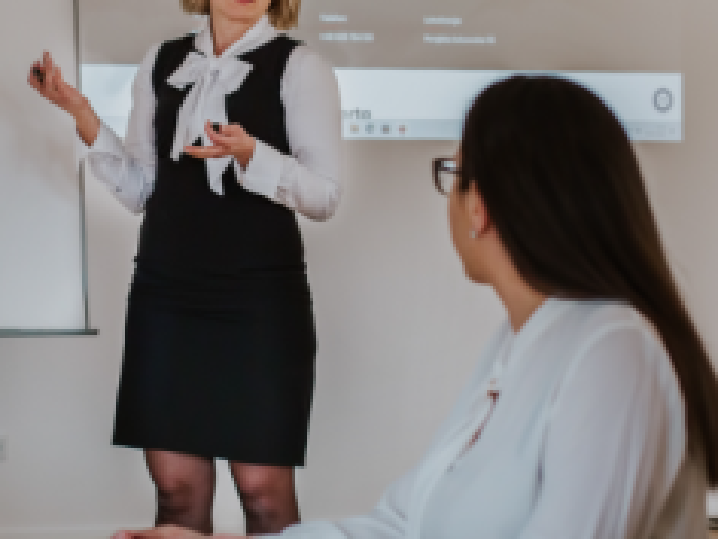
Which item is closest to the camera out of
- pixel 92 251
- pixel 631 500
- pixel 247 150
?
pixel 631 500

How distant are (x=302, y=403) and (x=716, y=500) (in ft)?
7.83

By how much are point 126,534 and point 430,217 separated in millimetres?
3562

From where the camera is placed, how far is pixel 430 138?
229 inches

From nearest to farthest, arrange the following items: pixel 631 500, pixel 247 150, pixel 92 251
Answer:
1. pixel 631 500
2. pixel 247 150
3. pixel 92 251

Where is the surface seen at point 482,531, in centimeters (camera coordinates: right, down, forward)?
(15, 33, 241)

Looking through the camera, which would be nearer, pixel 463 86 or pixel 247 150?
pixel 247 150

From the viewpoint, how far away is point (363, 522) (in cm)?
265

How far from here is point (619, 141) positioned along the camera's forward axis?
237cm

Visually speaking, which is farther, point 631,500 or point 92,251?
point 92,251

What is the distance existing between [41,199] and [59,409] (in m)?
0.95

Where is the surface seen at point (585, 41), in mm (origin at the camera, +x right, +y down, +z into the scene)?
(710, -718, 6037)

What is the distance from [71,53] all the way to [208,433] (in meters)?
1.02

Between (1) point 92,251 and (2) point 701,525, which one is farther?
(1) point 92,251

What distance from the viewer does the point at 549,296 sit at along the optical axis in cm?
244

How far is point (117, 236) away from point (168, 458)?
102 cm

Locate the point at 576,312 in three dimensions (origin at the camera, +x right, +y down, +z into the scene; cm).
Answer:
(27, 5, 239)

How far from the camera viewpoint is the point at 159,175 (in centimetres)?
474

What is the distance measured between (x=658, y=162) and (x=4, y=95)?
8.05ft

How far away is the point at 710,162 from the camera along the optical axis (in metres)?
6.35

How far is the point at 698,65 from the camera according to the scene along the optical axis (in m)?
6.32

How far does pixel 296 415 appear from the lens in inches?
184

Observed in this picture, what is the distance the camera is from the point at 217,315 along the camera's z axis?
4.64 m
